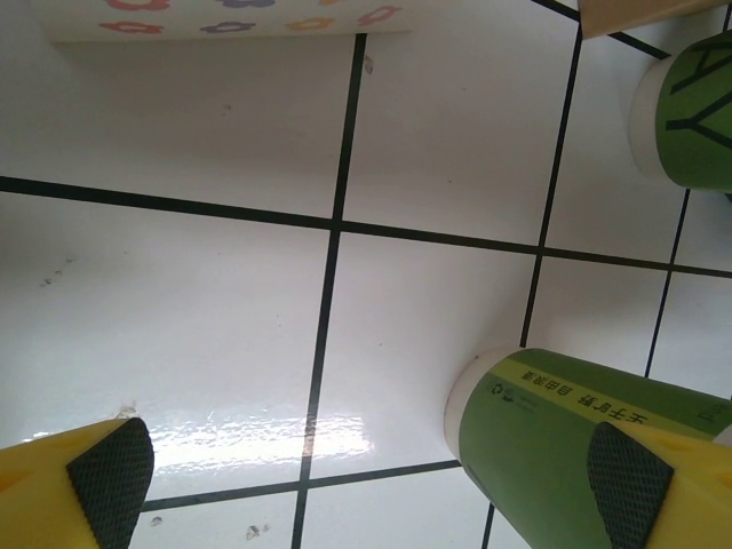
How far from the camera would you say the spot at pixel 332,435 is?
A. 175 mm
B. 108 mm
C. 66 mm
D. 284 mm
A. 175 mm
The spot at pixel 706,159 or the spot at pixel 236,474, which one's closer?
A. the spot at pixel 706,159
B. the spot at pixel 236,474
B. the spot at pixel 236,474
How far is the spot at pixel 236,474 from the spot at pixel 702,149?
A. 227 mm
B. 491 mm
A. 227 mm
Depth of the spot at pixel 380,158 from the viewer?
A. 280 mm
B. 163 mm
B. 163 mm
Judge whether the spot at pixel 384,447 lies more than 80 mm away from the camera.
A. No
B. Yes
B. Yes
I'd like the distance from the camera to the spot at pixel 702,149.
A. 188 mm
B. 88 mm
A. 188 mm
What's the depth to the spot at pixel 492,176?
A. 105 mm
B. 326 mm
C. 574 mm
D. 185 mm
D. 185 mm
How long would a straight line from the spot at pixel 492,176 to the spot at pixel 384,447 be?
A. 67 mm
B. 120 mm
B. 120 mm
